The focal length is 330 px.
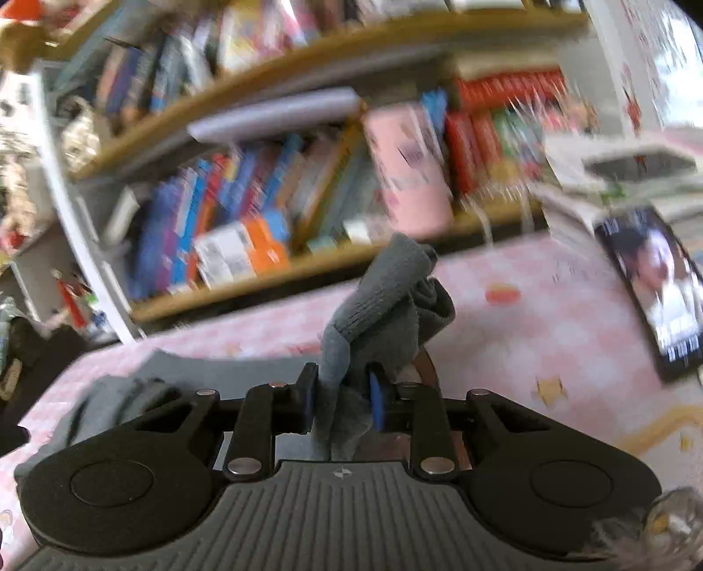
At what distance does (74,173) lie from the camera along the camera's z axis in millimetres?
407

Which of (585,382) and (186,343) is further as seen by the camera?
(186,343)

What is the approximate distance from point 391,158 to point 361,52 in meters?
0.186

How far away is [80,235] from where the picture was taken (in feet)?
1.426

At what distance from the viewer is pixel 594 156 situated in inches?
11.21

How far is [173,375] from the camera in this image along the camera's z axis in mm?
294

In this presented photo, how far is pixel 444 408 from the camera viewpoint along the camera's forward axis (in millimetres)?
80

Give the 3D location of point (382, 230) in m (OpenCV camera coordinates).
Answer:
(0.057, -0.085, 0.441)

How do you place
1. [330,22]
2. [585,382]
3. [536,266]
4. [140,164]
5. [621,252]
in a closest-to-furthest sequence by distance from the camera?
[585,382] < [621,252] < [536,266] < [330,22] < [140,164]

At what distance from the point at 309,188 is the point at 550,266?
1.150 ft

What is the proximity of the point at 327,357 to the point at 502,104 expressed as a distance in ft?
1.663

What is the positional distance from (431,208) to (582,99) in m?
0.347

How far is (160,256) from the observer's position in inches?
21.33

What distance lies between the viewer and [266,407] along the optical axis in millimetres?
80

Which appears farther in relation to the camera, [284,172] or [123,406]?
[284,172]

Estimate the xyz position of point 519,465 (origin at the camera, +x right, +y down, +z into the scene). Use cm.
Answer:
(3.5, 3.4, 5.1)

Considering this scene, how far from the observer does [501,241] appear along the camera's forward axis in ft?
1.361

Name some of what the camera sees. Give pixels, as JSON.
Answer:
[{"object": "phone", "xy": [654, 285]}, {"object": "bunched grey sleeve", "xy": [382, 303]}]
